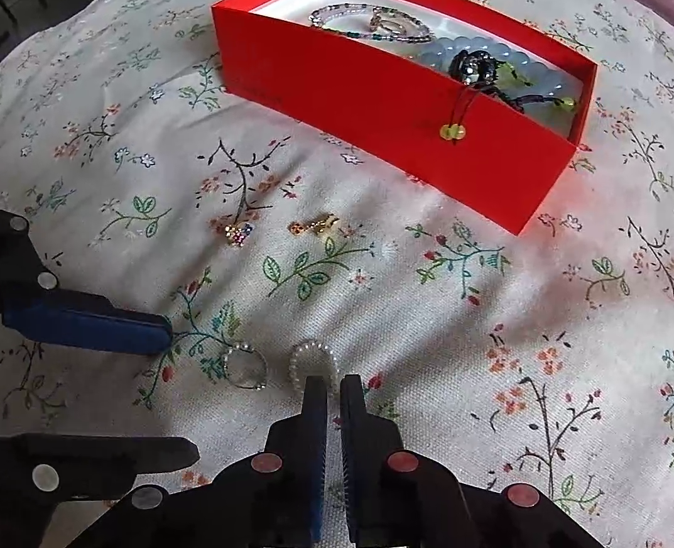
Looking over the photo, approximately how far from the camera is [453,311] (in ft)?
0.454

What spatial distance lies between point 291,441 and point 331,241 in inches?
3.40

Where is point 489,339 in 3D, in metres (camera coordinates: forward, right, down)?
(0.130, 0.054, 0.023)

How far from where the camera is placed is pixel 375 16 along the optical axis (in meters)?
0.175

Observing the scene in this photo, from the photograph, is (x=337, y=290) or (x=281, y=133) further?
(x=281, y=133)

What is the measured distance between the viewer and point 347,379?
11.5 cm

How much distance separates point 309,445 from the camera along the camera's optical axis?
0.271 feet

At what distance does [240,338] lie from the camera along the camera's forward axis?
0.446 feet

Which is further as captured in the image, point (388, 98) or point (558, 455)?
point (388, 98)

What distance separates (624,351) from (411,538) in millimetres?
122

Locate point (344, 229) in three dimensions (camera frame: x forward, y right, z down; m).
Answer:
(0.155, 0.003, -0.018)

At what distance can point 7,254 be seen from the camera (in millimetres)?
92

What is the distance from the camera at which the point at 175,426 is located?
0.118m

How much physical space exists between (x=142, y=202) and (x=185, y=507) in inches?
5.59

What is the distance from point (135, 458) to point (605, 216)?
22.0 cm

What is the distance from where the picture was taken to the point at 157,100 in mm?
189

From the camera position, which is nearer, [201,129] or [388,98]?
[388,98]

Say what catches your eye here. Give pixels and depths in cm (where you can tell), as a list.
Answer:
- blue bead bracelet (505, 54)
- red box (396, 122): 15.3 cm
- small pearl ring (312, 362)
